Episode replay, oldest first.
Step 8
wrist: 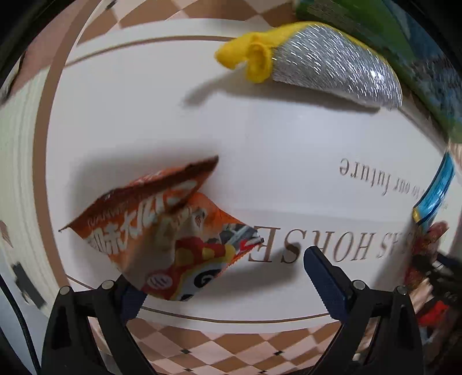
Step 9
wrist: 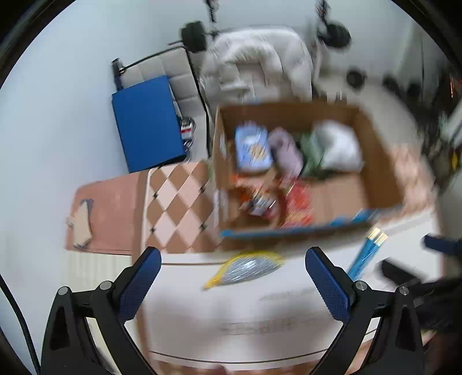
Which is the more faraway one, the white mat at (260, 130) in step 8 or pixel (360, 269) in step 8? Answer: Pixel (360, 269) in step 8.
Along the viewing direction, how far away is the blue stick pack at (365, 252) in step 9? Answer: It's 28.4 cm away.
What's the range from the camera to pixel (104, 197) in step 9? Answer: It's 43.1 cm away.
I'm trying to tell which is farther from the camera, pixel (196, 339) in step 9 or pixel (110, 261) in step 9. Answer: That would be pixel (110, 261) in step 9.
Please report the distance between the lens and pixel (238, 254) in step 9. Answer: 32.9 cm, roughly.
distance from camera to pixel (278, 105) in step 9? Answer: It's about 32.6 cm away.
